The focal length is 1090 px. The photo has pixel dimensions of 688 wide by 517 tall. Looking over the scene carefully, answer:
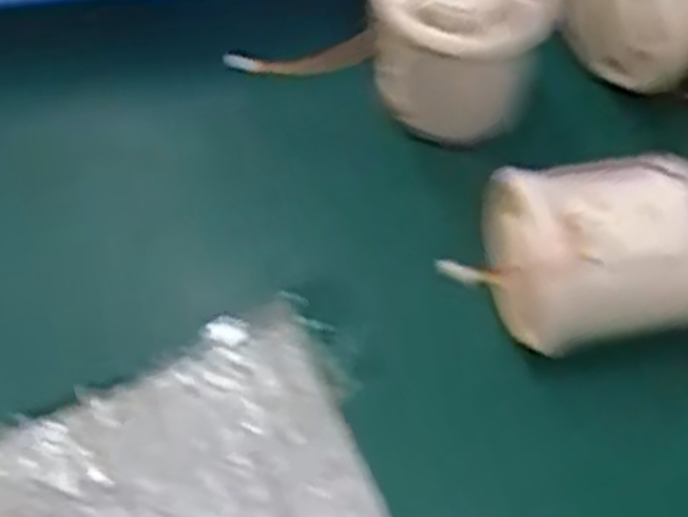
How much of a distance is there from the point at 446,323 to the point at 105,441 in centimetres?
11.8

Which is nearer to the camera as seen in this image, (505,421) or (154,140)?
(505,421)

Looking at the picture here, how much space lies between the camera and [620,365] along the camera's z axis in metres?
0.357

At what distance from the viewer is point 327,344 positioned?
368 millimetres

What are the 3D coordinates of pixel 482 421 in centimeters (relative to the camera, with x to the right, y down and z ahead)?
(4.7, 5.5, 36.2)

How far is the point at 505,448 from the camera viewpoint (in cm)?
36.3

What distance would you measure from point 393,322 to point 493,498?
0.069 m

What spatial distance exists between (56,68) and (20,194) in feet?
0.164

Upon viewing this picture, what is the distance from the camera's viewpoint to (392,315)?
366 millimetres

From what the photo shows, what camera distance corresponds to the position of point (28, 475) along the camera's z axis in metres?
0.347

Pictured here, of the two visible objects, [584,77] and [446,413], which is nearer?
[446,413]

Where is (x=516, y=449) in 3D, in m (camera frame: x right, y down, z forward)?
(0.058, 0.065, 0.363)

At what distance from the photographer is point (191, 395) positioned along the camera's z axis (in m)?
0.359

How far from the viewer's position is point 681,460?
0.358m

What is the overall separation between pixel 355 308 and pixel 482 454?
0.217 ft

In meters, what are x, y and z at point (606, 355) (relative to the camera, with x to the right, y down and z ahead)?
(0.087, 0.032, 0.357)

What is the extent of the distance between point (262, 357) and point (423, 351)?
0.177 ft

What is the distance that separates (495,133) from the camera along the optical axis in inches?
15.90

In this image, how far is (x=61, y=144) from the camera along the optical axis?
0.424 meters

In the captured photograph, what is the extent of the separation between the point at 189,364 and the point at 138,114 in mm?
112

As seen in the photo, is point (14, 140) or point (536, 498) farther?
point (14, 140)
